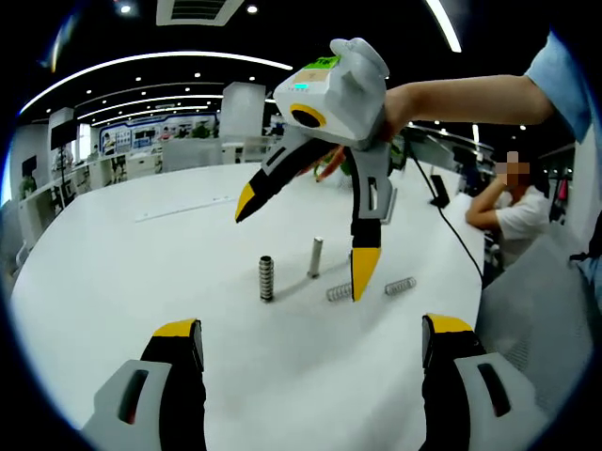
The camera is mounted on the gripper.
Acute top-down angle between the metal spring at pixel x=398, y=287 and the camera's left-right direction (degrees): 18
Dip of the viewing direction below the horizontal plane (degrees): 25
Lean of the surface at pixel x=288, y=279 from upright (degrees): 90
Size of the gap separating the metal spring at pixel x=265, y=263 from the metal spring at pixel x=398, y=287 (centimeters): 14.5
